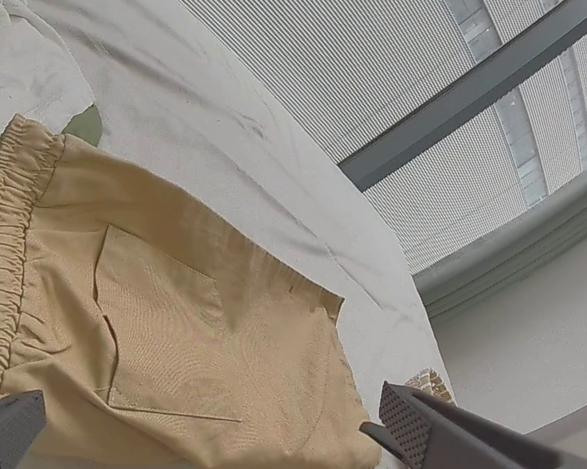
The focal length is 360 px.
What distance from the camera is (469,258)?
175.0 centimetres

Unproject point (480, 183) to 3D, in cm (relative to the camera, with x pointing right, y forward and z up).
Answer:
(85.7, 158.9, 22.0)

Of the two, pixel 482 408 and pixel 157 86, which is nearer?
pixel 157 86

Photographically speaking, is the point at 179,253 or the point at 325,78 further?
the point at 325,78

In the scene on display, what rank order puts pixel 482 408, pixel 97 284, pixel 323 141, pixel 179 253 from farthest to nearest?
pixel 482 408
pixel 323 141
pixel 179 253
pixel 97 284

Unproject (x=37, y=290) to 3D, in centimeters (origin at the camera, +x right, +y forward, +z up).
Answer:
(-12.3, 14.6, -3.0)

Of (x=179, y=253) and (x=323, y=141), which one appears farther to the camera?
(x=323, y=141)

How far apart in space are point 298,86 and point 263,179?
0.809 metres

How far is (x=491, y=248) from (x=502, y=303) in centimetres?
38.8

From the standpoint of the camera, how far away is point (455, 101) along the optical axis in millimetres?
1347

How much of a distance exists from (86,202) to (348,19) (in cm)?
123.0

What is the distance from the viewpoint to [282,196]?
24.53 inches

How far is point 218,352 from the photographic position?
27.3 cm

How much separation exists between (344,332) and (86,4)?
0.628m

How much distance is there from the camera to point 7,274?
13.2 cm

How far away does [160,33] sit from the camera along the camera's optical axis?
575 millimetres

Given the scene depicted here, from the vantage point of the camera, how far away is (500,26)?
123.4 cm

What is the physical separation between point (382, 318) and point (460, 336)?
141.3 centimetres

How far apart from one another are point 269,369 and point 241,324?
0.049 metres

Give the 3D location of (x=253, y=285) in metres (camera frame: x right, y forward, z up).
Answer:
(-0.038, 0.352, -0.051)

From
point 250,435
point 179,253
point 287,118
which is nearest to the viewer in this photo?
point 250,435

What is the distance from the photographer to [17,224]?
145mm

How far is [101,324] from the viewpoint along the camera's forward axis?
164 millimetres
